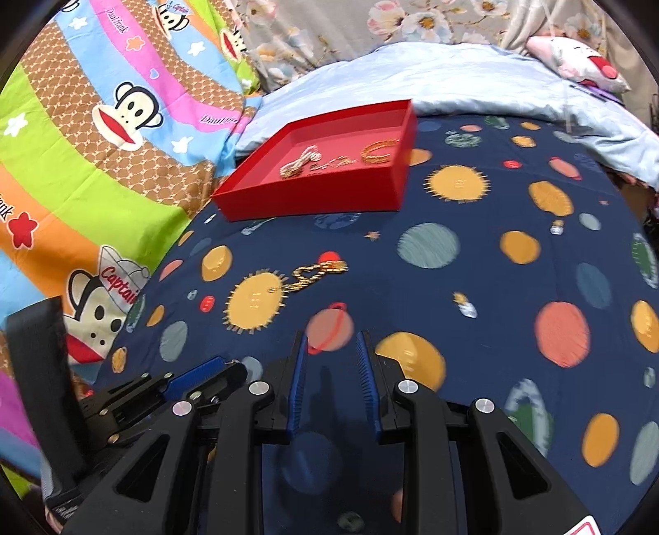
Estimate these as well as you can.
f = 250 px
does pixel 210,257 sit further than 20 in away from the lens No.
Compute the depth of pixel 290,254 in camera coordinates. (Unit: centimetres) Depth: 24.9 cm.
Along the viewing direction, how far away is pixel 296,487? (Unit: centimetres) Estimated at 11.8 cm.
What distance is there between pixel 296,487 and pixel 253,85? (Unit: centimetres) ~118.5 cm
